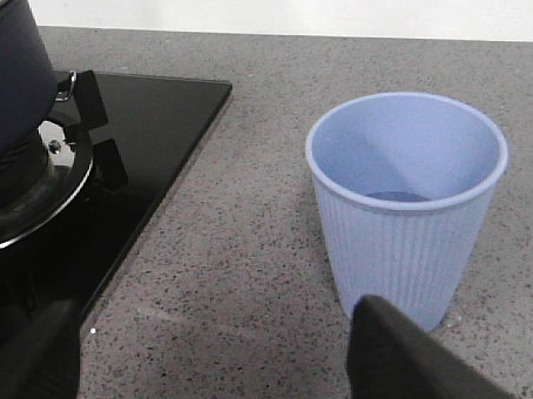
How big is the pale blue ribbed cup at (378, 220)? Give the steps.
Real size ≈ 11.5 cm
Opposite edges: (343, 307), (430, 94)
Size in pixels = √((430 - 343)² + (307 - 94)²) = 230 px
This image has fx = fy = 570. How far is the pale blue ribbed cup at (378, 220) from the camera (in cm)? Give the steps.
Depth = focal length · real size / size in pixels = 570 · 11.5 / 230 = 28.5 cm
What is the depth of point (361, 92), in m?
0.48
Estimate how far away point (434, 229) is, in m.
0.23
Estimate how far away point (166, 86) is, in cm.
51.6
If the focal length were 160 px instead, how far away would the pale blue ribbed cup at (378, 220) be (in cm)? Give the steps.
Depth = focal length · real size / size in pixels = 160 · 11.5 / 230 = 8.0 cm
